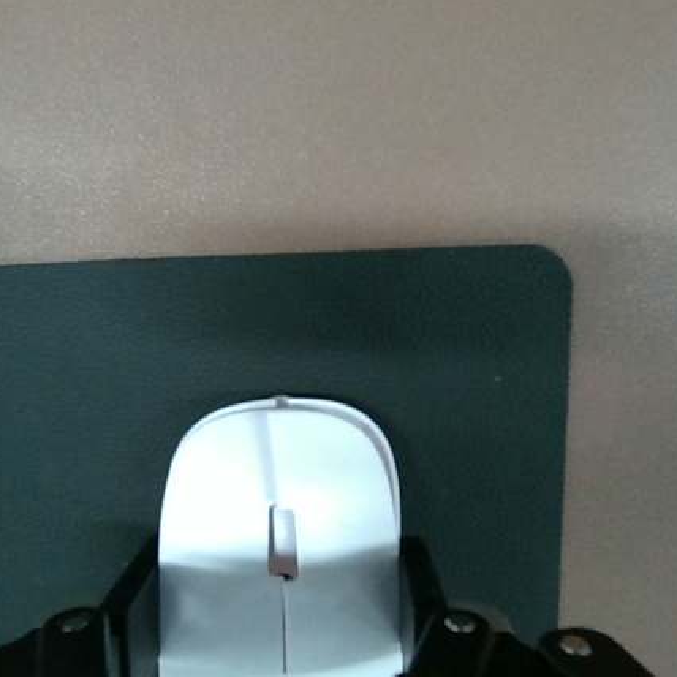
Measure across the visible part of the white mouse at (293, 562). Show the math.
Physical size ≈ 5.7 cm
Opposite edges: (160, 564), (397, 561)
Size in pixels = √((397 − 160)² + (564 − 561)²) = 237 px
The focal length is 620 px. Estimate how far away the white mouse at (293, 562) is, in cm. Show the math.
Depth = focal length × physical size / size in pixels = 620 × 5.7 / 237 = 14.9 cm
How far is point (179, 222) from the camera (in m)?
0.15
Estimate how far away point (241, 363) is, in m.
0.15
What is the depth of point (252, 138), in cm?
14.2
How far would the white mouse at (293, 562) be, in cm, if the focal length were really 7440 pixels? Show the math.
Depth = focal length × physical size / size in pixels = 7440 × 5.7 / 237 = 178.9 cm
